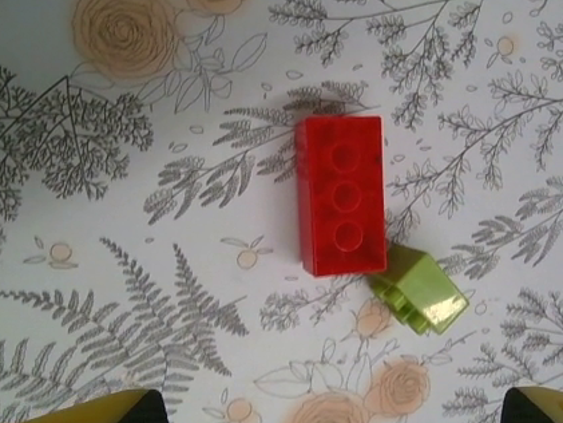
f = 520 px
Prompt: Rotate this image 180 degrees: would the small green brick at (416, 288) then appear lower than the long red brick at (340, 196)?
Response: no

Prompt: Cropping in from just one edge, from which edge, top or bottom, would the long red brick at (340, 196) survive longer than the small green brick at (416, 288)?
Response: bottom

